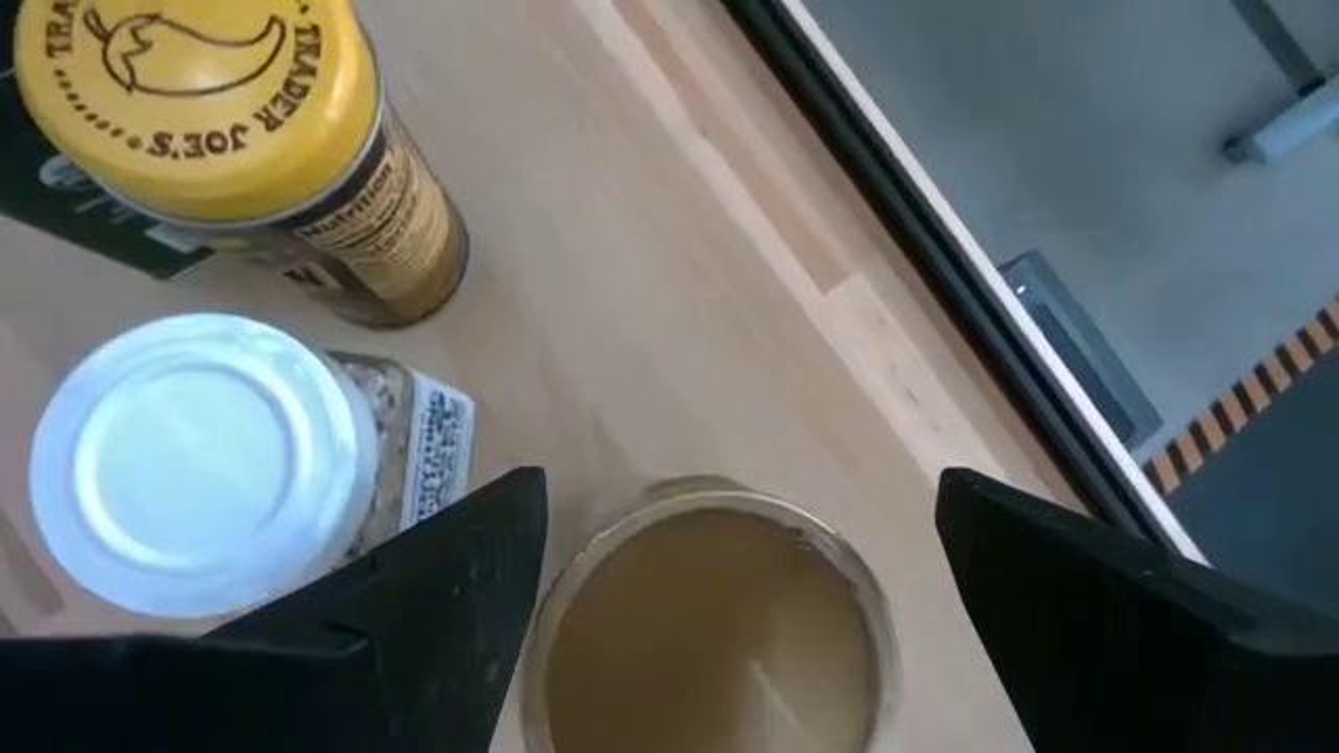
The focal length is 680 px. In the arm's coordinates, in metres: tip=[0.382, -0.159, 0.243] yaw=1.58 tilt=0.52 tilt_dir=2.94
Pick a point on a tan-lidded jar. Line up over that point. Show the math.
Tan-lidded jar: at (206, 101)
Where the gripper would land: (745, 493)
Error right in the image ≈ -0.083 m
Error up in the image ≈ 0.058 m
Image right, in the arm's axes = (cos(yaw), sin(yaw)) = (cos(1.58), sin(1.58)) = (-0.009, 1.000)
Image up, in the arm's axes = (-sin(yaw), cos(yaw)) = (-1.000, -0.009)
Move = error right · image right + error up · image up = -0.083 · (-0.009, 1.000) + 0.058 · (-1.000, -0.009) = (-0.057, -0.084) m
Goal = tip + move = (0.382, -0.159) + (-0.057, -0.084) = (0.325, -0.243) m
Length of the move = √((-0.057)² + (-0.084)²) = 0.102 m
Lined up to begin with (within 0.02 m)? 0.102 ≥ 0.02, so no
